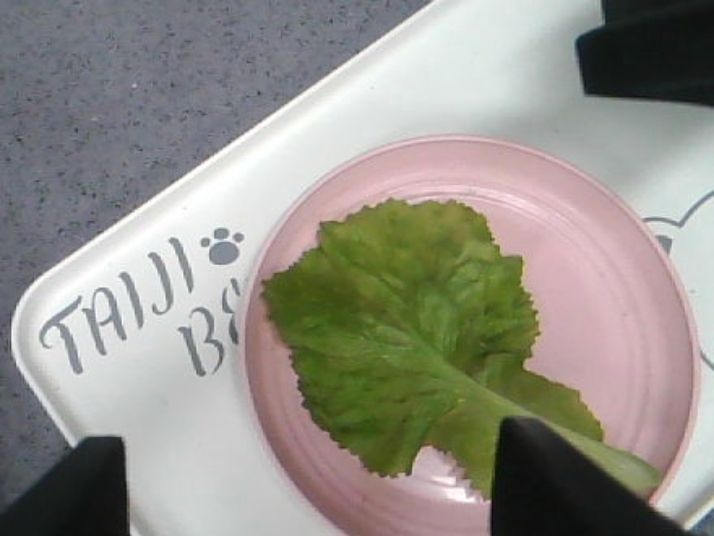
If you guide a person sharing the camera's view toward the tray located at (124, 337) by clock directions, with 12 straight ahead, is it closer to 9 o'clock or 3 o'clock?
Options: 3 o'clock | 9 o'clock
9 o'clock
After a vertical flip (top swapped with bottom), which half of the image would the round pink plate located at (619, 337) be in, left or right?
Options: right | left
right
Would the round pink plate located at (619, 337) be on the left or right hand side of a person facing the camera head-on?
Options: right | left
left
